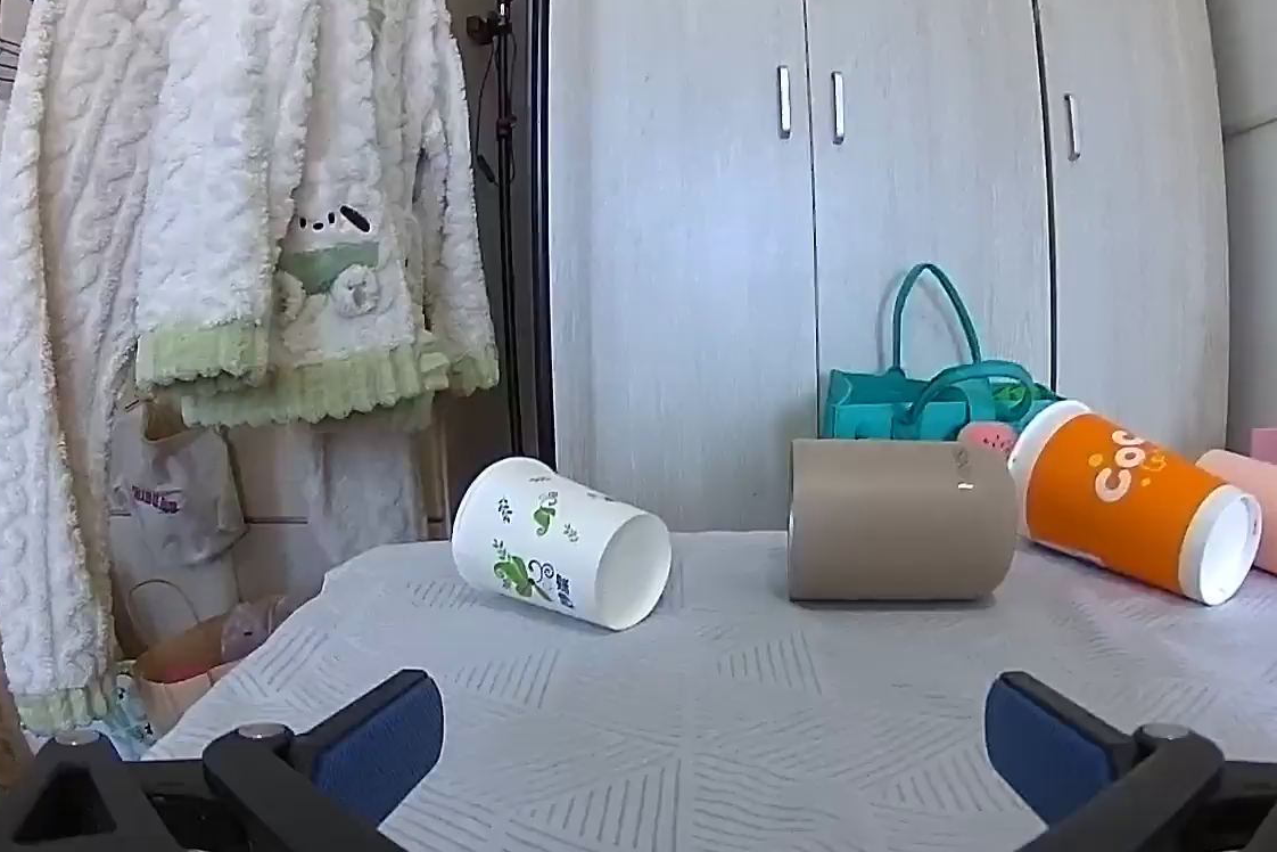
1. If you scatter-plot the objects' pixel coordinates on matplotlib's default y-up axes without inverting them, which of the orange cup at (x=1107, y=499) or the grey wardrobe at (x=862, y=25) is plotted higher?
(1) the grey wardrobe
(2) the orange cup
2
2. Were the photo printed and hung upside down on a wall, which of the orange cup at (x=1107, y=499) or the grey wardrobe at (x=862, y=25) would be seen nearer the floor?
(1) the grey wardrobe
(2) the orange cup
1
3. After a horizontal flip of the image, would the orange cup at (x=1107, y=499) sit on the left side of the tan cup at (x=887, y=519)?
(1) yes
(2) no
1
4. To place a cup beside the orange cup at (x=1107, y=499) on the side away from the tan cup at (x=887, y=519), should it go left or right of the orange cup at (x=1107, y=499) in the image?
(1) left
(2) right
2
